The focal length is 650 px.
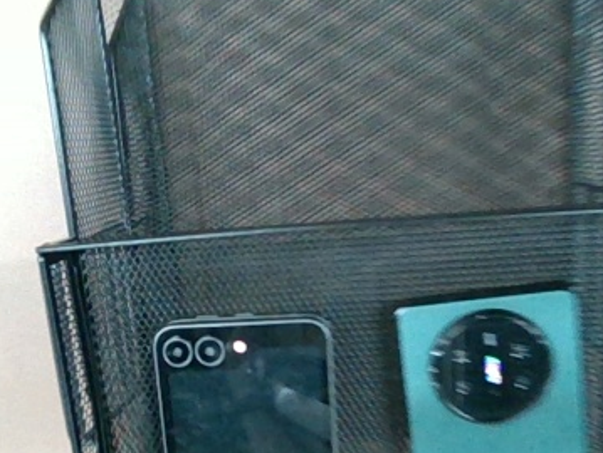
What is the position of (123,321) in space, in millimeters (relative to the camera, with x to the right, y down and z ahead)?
(-85, 45, 304)

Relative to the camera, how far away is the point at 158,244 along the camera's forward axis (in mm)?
236

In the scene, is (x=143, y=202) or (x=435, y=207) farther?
(x=435, y=207)

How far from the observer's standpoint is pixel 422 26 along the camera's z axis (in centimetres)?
37.0

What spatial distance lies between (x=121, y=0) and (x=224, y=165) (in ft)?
0.342

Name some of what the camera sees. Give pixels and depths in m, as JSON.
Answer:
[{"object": "black phone", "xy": [247, 413], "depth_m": 0.261}, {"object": "green phone", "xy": [506, 443], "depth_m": 0.249}]

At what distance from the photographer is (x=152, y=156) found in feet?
1.238

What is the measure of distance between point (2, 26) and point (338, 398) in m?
0.297

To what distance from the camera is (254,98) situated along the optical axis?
15.03 inches

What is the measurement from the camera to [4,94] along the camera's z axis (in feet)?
1.289

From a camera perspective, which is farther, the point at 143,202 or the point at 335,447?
the point at 143,202

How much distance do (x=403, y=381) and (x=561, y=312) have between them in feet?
0.221

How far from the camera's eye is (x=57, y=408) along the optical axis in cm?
41.7

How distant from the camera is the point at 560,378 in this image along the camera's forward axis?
245mm

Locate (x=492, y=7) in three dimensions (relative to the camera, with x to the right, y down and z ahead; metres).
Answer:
(0.104, -0.119, 0.367)

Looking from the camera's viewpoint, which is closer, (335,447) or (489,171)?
(335,447)

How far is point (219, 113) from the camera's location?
384mm

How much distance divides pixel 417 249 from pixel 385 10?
17.1 cm
